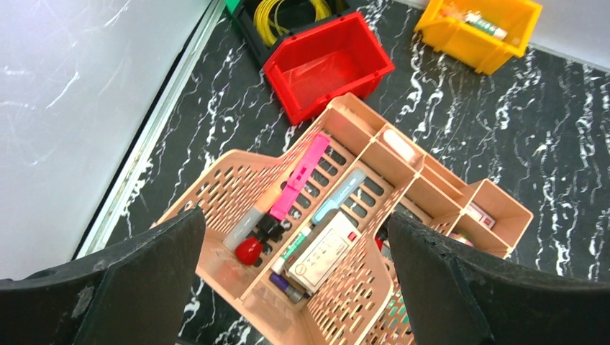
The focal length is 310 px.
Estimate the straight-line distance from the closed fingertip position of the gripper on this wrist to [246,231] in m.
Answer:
0.34

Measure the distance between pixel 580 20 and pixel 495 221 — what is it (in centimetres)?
41.7

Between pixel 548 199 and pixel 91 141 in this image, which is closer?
pixel 91 141

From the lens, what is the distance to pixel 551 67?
0.61m

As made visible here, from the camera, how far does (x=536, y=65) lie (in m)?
0.61

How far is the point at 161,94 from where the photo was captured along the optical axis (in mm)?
534

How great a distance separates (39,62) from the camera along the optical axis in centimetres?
31.9

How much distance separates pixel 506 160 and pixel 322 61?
0.38 m

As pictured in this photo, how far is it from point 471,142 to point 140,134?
57.6cm

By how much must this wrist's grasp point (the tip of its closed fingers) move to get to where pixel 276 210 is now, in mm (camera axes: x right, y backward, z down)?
(-33, -336, 37)

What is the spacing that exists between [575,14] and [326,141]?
51.6 centimetres

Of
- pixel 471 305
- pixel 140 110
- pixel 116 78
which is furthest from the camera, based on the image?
pixel 140 110

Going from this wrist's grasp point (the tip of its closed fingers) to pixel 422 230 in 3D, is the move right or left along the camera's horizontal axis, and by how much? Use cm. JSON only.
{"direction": "right", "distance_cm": 4.6}

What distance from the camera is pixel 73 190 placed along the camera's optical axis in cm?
43.2

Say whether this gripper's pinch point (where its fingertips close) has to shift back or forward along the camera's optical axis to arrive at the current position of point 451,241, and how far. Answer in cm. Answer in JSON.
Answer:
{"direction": "back", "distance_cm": 5.1}

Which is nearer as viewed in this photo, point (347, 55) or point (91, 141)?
point (91, 141)

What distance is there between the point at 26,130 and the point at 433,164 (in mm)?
543

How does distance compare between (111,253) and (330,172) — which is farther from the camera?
(330,172)

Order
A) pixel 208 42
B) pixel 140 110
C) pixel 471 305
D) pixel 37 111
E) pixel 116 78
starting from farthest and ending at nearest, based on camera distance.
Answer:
pixel 208 42 > pixel 140 110 > pixel 116 78 > pixel 37 111 > pixel 471 305

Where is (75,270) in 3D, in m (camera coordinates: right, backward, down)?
(-0.053, -0.072, 0.022)

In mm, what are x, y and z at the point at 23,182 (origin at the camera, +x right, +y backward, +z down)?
(-319, -354, 8)

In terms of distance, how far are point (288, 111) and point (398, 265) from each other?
1.357 ft

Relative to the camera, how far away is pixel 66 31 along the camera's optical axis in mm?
334

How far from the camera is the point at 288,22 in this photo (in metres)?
0.57

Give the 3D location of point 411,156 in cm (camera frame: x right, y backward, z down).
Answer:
(16.9, -46.9, -2.9)

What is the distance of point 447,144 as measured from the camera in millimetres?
551

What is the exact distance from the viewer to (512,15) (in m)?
0.57
